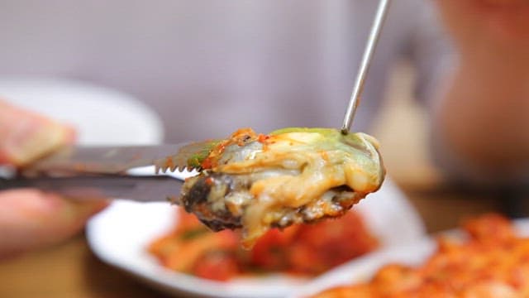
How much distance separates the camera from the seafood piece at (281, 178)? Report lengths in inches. It's roughly 15.8 inches from the lens.
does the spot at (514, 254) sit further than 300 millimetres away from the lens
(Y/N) Y
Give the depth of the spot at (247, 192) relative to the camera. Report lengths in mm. Somewhere near 399 millimetres.
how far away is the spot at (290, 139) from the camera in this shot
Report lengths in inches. Roughly 16.2 inches from the viewpoint.
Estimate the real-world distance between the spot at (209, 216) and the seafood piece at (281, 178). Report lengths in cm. 3.0 centimetres
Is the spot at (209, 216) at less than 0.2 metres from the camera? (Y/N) N
